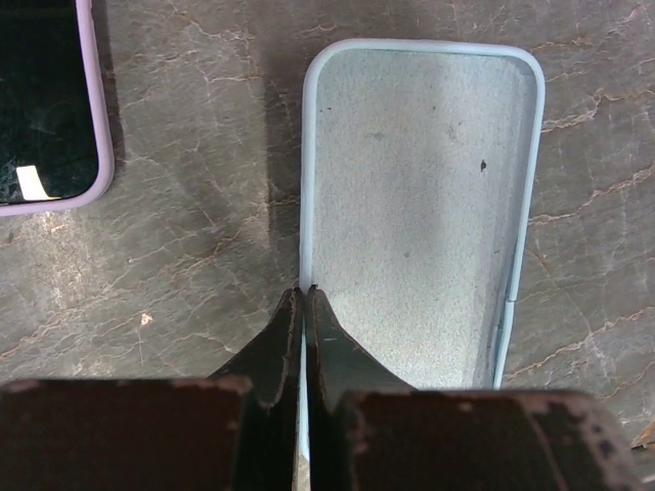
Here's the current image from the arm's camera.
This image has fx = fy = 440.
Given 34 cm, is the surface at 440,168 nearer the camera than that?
Yes.
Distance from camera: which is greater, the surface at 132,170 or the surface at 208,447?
The surface at 132,170.
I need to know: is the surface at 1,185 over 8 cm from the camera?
Yes.
